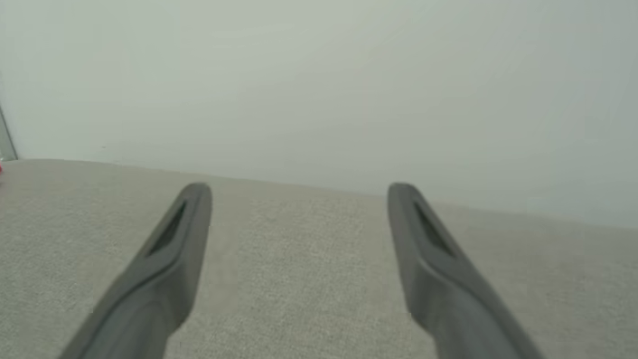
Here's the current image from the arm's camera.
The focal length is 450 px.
the surface at 609,26 z-depth	50.0 cm
sensor-to-surface at 65,229 distance	40.8 cm
farther one between the surface at 576,4 and the surface at 374,100	the surface at 374,100
depth of the surface at 358,338	27.9 cm
sensor-to-surface at 108,34 distance	72.7 cm
distance camera to the surface at 511,93	55.9 cm
distance between the surface at 511,93 and the surface at 108,34	63.9 cm
